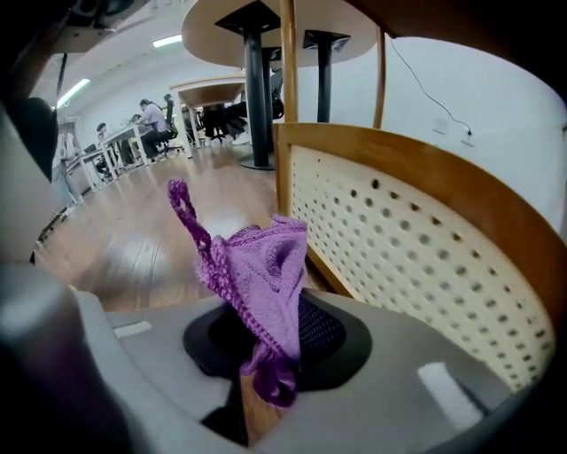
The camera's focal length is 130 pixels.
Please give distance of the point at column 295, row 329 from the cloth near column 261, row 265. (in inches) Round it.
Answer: 2
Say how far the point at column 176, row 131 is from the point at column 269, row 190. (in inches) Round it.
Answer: 108
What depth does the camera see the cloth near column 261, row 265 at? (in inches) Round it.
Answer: 3
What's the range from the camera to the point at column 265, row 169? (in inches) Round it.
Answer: 24
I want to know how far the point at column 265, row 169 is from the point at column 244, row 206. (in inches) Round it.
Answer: 12
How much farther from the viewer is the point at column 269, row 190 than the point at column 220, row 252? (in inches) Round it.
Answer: 14
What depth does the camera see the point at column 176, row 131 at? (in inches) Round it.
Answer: 68
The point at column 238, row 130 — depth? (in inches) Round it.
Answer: 60
